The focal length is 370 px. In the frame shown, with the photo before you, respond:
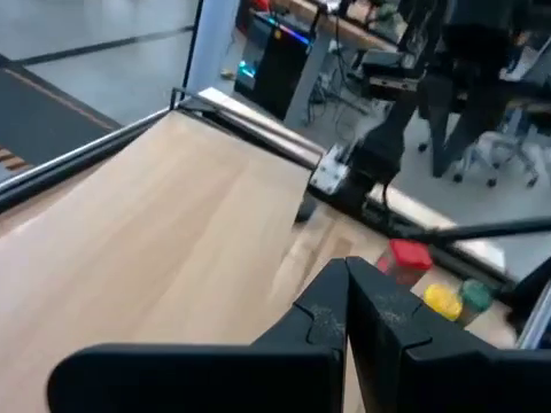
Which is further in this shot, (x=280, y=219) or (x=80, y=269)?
(x=280, y=219)

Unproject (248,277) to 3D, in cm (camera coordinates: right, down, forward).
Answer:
(-2.3, 6.3, 33.4)

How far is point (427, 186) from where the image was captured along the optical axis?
2.704 m

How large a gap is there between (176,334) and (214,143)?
25.7 cm

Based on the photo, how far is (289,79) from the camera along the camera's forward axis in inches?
93.98

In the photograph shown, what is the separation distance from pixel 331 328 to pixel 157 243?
290 mm

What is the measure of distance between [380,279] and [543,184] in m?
4.373

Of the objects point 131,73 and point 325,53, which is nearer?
point 325,53

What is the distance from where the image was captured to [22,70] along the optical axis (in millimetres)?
2096

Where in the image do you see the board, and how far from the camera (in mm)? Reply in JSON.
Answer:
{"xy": [167, 218], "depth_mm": 356}

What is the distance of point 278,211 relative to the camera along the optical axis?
41.3cm

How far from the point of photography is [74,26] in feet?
8.781

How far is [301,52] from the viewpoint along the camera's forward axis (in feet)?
7.423

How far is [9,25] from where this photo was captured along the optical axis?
240.7 cm

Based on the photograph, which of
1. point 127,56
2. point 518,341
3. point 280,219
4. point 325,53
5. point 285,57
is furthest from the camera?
point 127,56

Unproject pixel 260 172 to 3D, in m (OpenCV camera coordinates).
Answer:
(-0.018, -0.041, 0.455)

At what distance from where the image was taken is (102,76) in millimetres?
2316

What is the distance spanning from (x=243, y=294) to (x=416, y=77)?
9.73 inches
